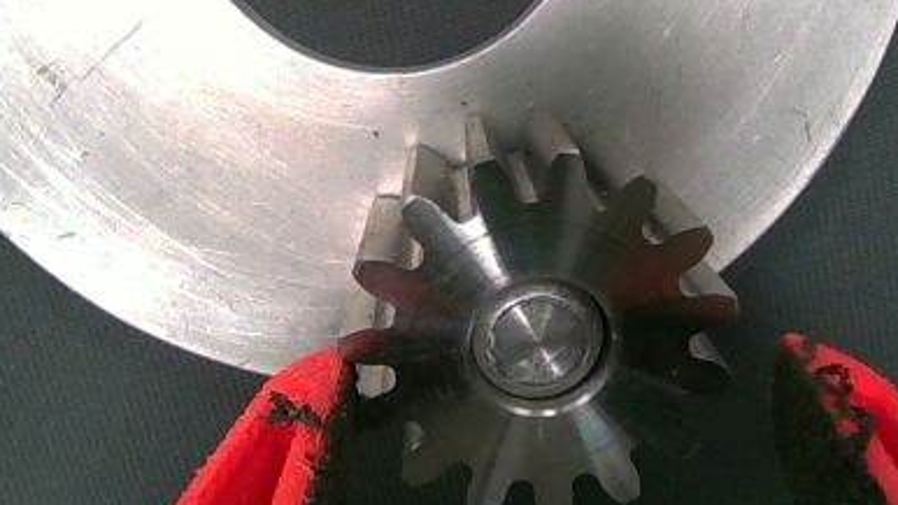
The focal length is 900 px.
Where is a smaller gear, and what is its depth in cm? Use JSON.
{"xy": [540, 315], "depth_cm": 9.0}
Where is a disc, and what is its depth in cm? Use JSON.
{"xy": [189, 166], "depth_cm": 11.7}
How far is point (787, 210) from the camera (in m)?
0.131
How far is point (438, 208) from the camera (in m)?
0.093
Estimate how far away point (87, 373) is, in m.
0.128
